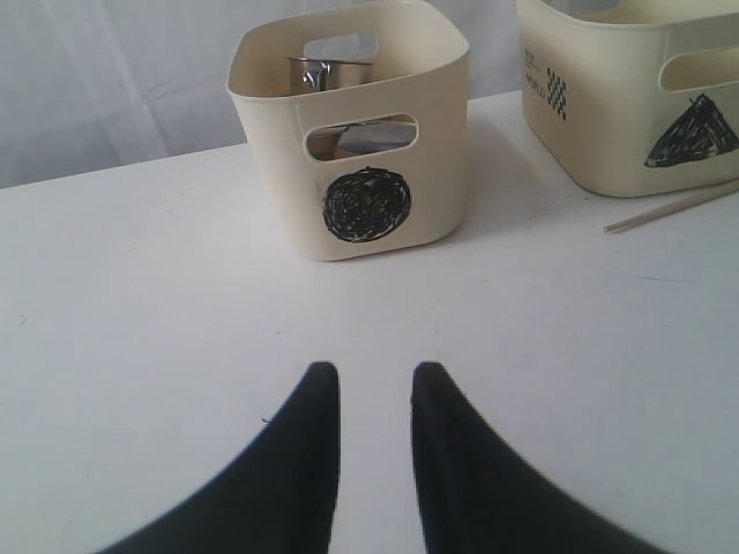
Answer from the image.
Input: I'd like the distance from the camera to the circle bin near x=367, y=206. Answer in meters.
Output: 0.436 metres
Input: Between the spot at pixel x=716, y=189 and the spot at pixel x=176, y=126, which is nearer the lens?
Output: the spot at pixel x=716, y=189
Input: Depth-wise, which is further back, the spot at pixel x=728, y=380 or the spot at pixel x=142, y=50?
Output: the spot at pixel x=142, y=50
Input: So how far away from us is the spot at pixel x=368, y=194 in this picture in meters?
Output: 0.430 metres
Input: Range to the spot at pixel x=156, y=152 in meters?
Output: 0.766 metres
Input: What depth does the camera see the spot at pixel x=531, y=240 at in meters?
Output: 0.463 metres
